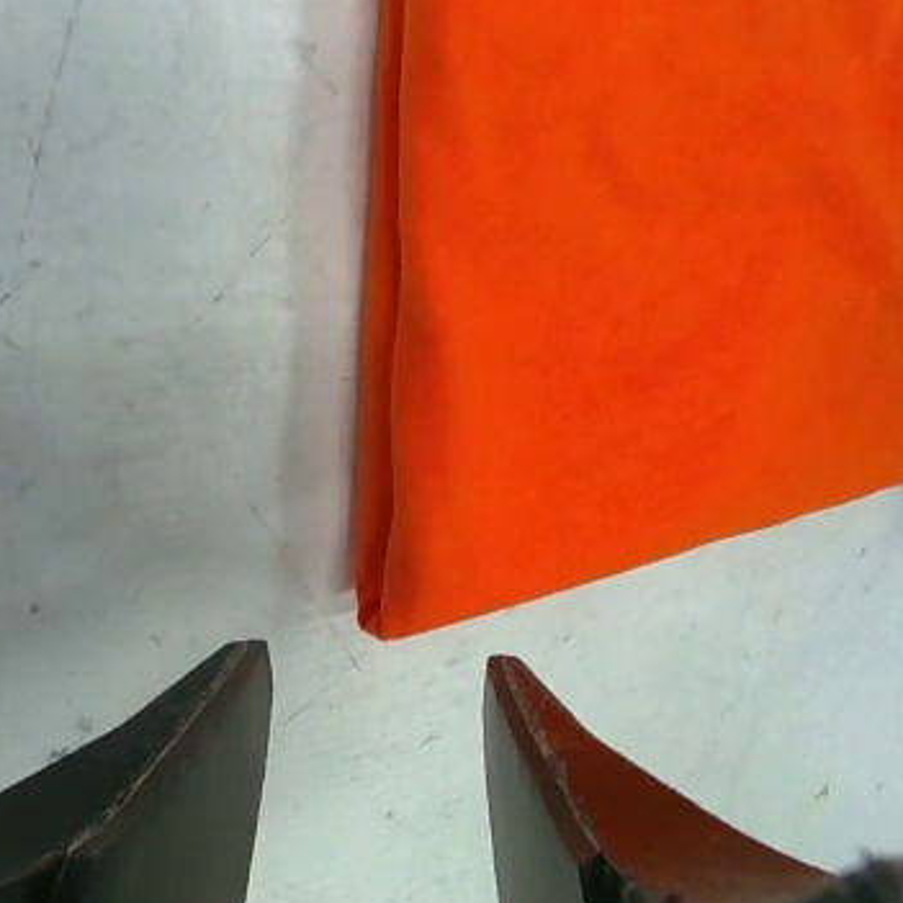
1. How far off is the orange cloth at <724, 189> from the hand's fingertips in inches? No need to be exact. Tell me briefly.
Approximately 5 inches.
